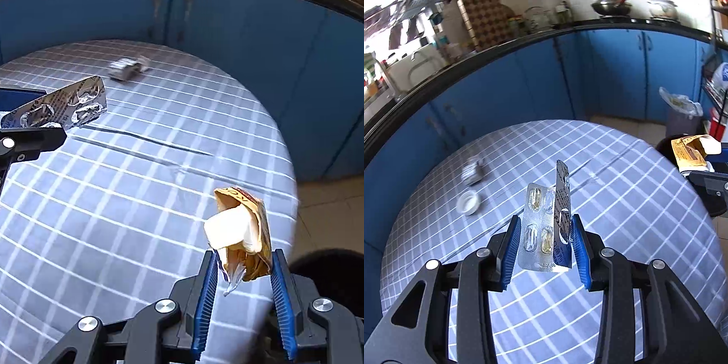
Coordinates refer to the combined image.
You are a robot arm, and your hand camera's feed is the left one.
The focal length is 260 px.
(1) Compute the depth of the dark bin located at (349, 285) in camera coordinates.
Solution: 11 inches.
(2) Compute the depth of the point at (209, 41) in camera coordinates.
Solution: 20 inches.
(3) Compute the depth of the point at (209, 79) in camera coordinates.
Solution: 14 inches.
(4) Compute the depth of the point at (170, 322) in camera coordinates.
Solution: 3 inches.
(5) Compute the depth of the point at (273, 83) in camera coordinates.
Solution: 25 inches.
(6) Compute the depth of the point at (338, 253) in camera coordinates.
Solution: 10 inches.
